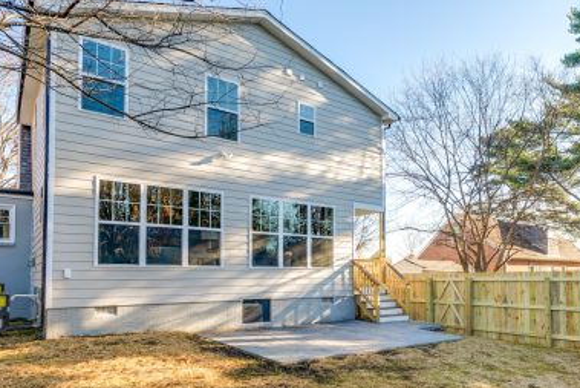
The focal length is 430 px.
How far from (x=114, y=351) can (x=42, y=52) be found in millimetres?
4558

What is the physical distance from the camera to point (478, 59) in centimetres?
1507

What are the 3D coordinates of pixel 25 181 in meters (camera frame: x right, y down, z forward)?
(-6.99, -0.27, 11.92)

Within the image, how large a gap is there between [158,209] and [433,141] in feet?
36.2

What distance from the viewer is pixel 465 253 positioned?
15599 millimetres

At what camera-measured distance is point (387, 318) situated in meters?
10.2

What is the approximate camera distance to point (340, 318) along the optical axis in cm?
1041

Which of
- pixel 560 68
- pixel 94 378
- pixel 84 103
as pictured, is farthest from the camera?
pixel 560 68

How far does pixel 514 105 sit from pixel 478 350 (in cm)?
1025

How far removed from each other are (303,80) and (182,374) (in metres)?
7.67

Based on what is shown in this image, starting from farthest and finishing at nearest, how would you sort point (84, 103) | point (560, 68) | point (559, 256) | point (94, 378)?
point (559, 256) → point (560, 68) → point (84, 103) → point (94, 378)

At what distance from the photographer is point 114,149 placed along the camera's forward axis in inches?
320

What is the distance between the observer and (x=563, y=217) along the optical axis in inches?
602

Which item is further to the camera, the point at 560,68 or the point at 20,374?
the point at 560,68

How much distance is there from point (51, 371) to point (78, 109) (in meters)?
4.52

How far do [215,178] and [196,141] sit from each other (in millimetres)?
817

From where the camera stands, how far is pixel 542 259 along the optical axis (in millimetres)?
24808

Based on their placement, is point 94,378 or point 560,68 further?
point 560,68

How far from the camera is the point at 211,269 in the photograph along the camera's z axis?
8.78 metres

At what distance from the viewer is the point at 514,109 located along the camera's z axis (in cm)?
1475

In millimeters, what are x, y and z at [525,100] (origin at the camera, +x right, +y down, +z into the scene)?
(8008, -3126, 14601)

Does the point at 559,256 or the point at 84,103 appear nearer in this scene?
the point at 84,103

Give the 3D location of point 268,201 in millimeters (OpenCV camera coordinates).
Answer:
(-468, 203, 9804)
